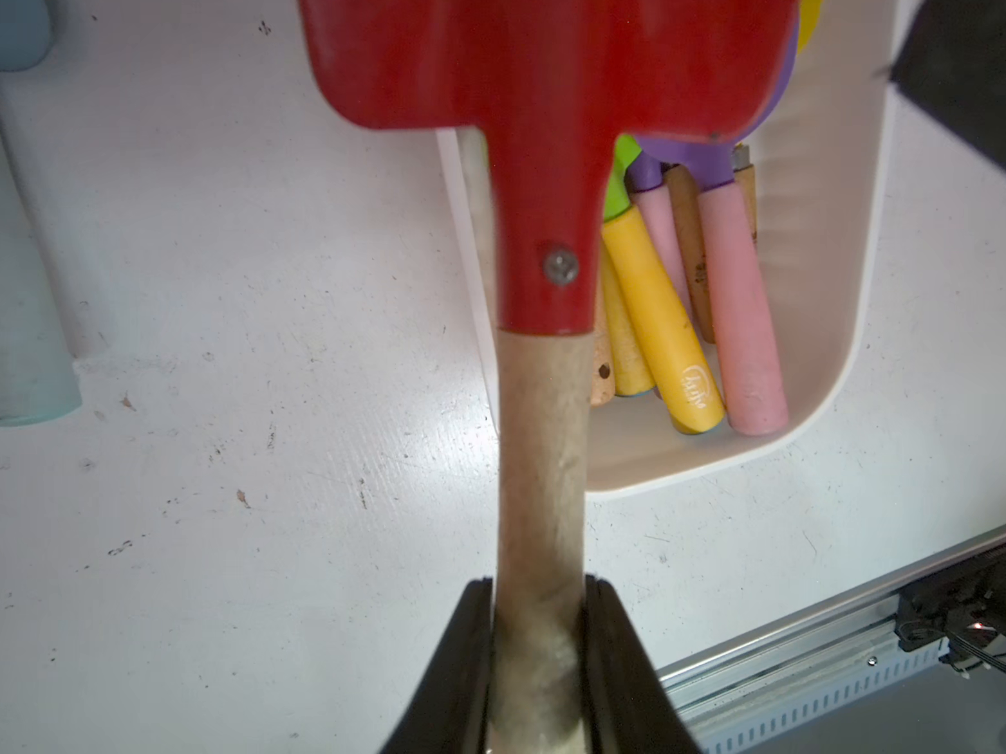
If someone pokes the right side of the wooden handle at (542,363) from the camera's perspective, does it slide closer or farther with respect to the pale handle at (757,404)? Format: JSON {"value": "farther"}
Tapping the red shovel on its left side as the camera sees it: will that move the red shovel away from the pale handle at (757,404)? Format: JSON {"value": "no"}
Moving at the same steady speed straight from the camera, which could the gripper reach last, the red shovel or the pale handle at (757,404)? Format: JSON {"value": "the pale handle"}
